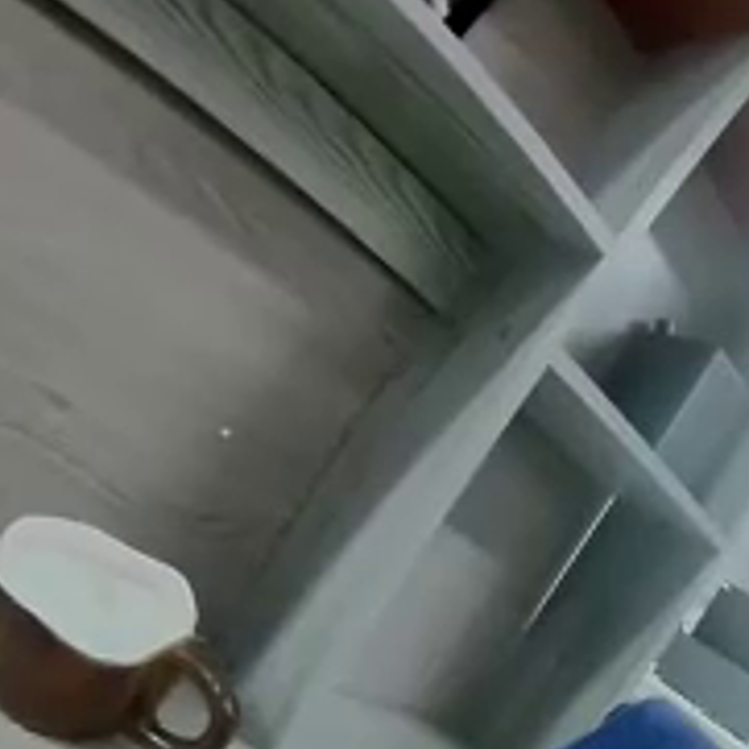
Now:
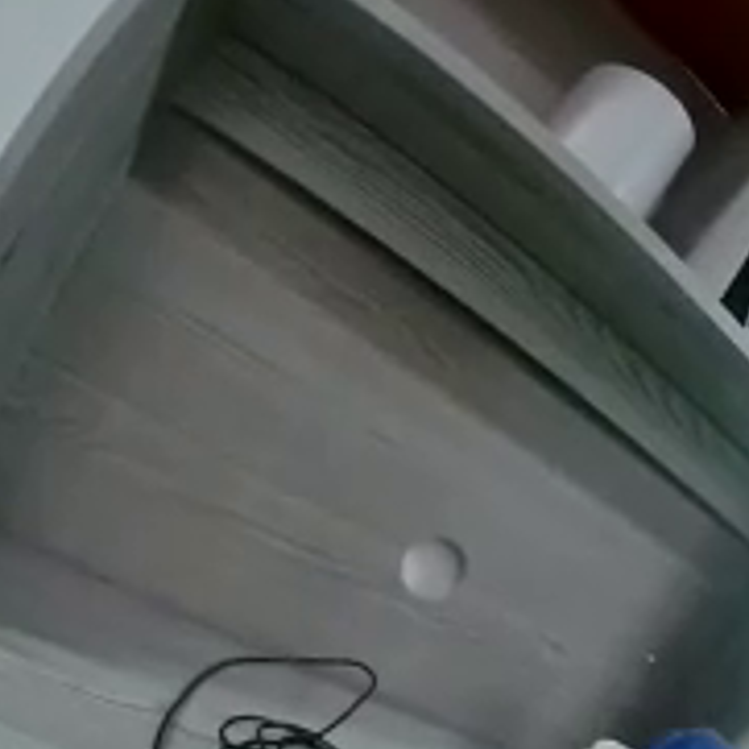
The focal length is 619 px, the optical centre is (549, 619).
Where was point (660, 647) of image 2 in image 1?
[239, 414]
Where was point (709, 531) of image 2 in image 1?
[308, 236]
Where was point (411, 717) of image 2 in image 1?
out of view
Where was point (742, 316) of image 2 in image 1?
out of view
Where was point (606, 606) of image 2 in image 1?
[133, 337]
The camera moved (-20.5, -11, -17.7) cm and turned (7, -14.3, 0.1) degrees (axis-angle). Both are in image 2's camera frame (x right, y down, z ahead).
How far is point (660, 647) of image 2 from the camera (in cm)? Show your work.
Match in image 1: (239, 414)
Lens distortion: too large to triangulate
Depth by eye ≈ 58.8 cm
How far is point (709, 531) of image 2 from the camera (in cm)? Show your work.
Match in image 1: (308, 236)
Lens distortion: too large to triangulate
Depth by eye ≈ 56.1 cm
